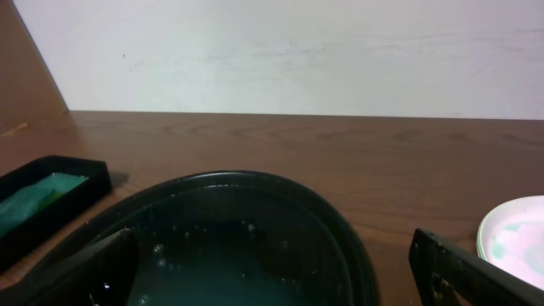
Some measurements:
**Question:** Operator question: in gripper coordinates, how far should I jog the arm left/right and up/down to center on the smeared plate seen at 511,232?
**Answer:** 248 mm to the right; 121 mm down

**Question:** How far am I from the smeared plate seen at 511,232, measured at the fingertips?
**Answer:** 315 mm

